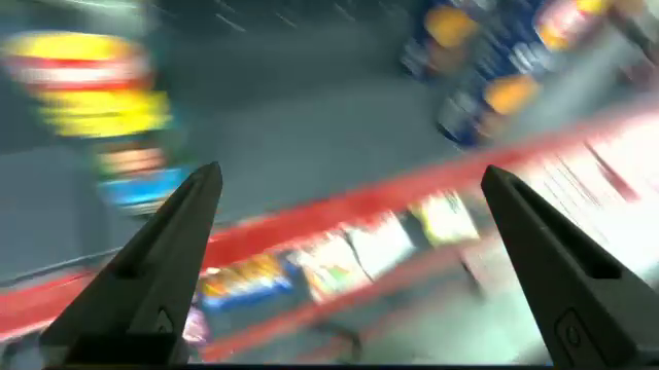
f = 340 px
Camera distance of the spot at pixel x=432, y=19? Answer: Maybe 42.1 centimeters.
Camera distance of the spot at pixel x=360, y=48? Answer: Maybe 47.4 centimeters.
Camera distance of the spot at pixel x=208, y=111? Answer: Maybe 36.9 centimeters.
Camera distance of the spot at pixel x=101, y=200? Answer: Maybe 29.6 centimeters.
Camera distance of the spot at pixel x=460, y=218? Answer: Maybe 81.9 centimeters.
Camera distance of the spot at pixel x=192, y=121? Answer: Maybe 35.6 centimeters.
